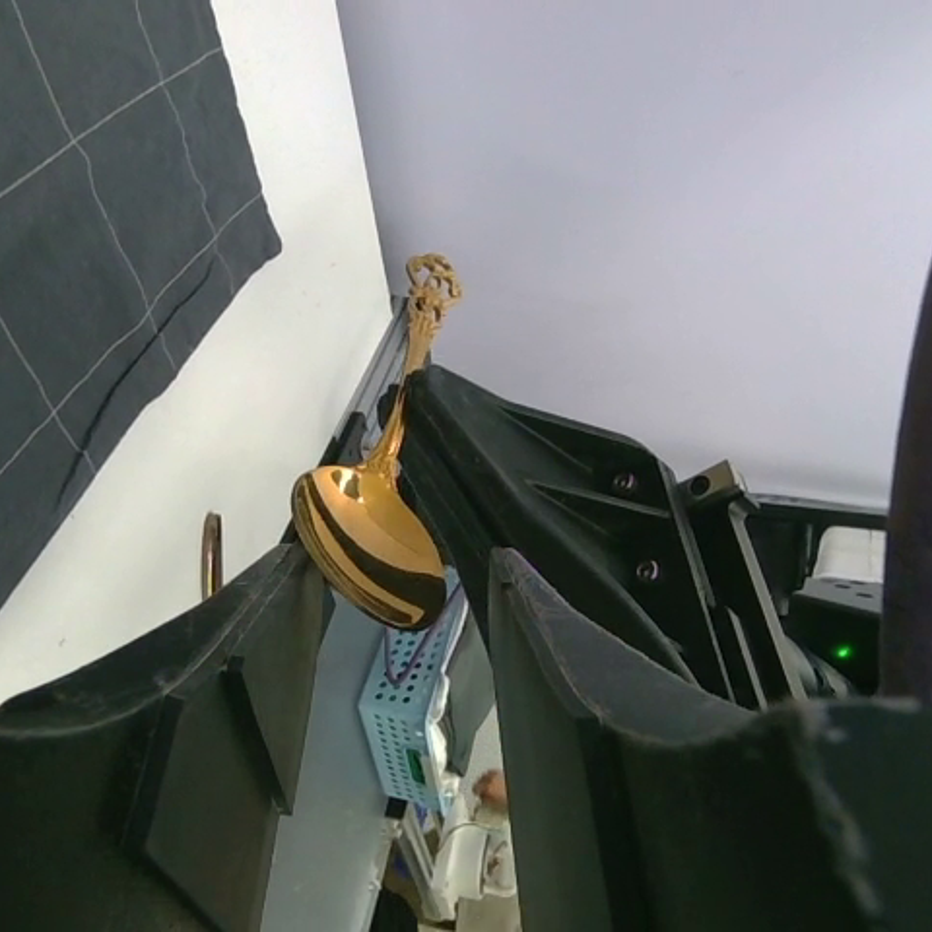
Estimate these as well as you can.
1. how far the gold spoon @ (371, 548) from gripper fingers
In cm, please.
0.7 centimetres
